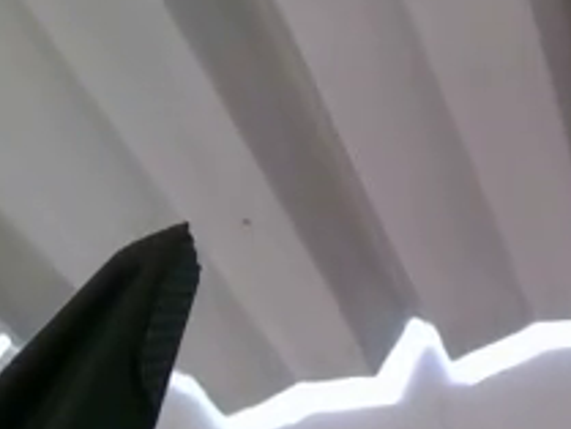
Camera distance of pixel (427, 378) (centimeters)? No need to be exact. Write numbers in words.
One hundred twenty-eight centimetres
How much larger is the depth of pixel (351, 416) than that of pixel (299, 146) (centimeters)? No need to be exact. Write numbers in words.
Twenty-five centimetres
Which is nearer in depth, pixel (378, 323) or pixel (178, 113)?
Pixel (178, 113)
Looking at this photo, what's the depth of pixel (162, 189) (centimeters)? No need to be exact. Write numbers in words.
One hundred ten centimetres
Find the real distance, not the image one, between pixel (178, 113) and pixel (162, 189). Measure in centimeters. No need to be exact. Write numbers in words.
Twelve centimetres
